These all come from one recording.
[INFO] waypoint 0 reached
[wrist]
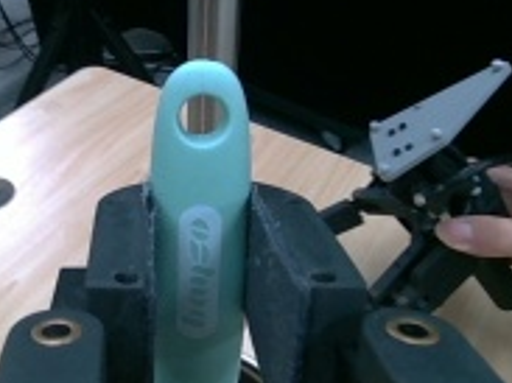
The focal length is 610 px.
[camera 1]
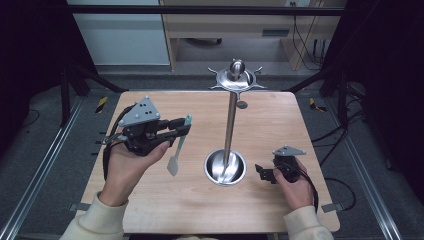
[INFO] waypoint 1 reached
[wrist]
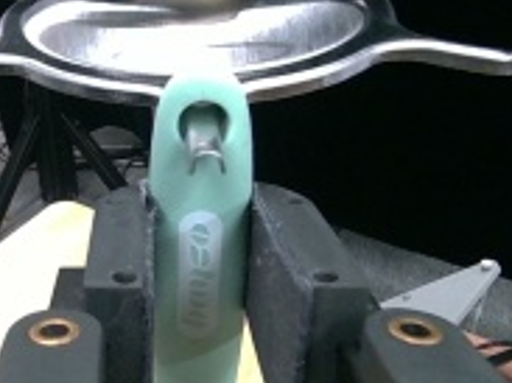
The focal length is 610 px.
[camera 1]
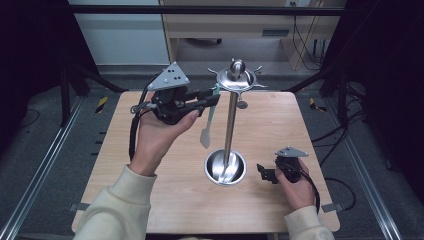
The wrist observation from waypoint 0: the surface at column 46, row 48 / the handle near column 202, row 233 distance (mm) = 1567
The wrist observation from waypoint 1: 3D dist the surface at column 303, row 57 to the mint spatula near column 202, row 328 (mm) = 54
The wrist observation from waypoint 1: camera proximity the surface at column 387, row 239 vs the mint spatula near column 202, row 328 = mint spatula near column 202, row 328
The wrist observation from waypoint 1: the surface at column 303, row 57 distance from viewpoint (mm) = 110
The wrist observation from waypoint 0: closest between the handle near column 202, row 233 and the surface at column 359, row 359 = surface at column 359, row 359
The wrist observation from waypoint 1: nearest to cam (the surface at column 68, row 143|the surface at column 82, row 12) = surface at column 82, row 12
